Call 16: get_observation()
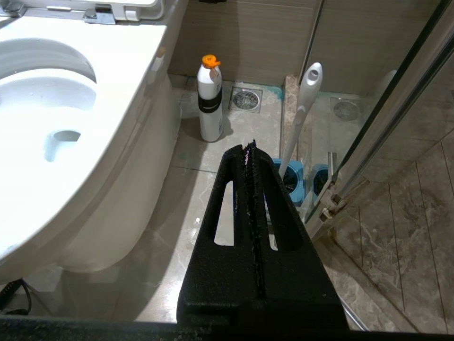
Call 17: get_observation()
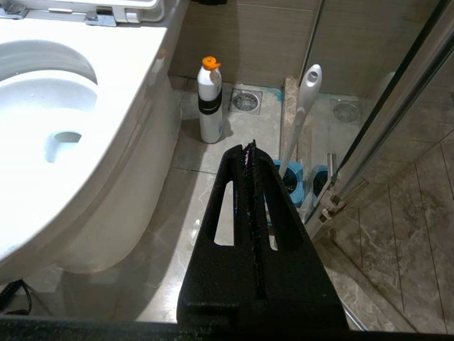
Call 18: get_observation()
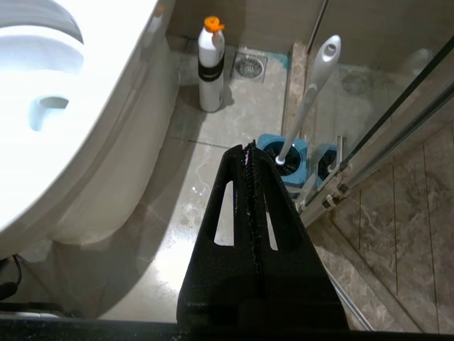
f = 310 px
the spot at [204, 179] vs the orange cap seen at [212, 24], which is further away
spot at [204, 179]
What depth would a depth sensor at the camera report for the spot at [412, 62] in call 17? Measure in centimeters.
26.5
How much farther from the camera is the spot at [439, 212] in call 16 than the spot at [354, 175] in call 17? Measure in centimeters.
38.5
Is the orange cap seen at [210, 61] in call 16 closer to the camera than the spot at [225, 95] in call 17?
Yes.
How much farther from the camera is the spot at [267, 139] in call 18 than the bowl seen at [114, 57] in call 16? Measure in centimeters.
14.6
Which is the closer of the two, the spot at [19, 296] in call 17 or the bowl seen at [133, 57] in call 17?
bowl seen at [133, 57] in call 17
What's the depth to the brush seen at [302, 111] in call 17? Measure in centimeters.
45.8
